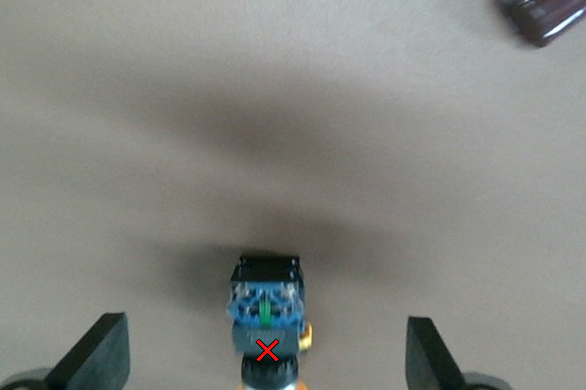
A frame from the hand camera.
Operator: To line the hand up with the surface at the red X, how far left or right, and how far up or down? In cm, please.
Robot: 0.6 cm left / 4.2 cm down
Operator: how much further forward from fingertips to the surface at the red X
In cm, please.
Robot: About 6.0 cm
